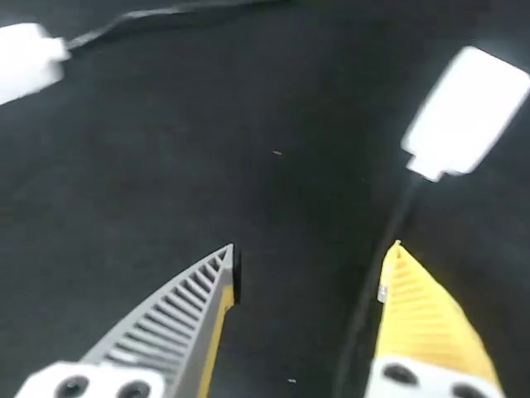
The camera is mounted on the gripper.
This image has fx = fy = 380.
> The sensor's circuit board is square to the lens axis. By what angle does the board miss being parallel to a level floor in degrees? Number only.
10
